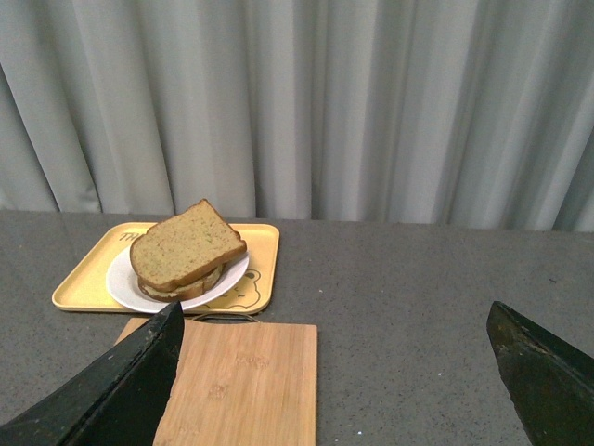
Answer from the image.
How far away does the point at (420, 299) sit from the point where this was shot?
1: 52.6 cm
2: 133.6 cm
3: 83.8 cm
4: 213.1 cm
1: 52.6 cm
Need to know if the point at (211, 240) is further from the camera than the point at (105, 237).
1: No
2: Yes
1: No
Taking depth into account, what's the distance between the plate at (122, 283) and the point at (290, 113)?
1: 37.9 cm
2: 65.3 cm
1: 37.9 cm
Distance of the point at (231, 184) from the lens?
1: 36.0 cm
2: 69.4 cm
2: 69.4 cm
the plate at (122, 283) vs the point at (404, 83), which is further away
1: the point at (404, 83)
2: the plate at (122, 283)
1: the point at (404, 83)
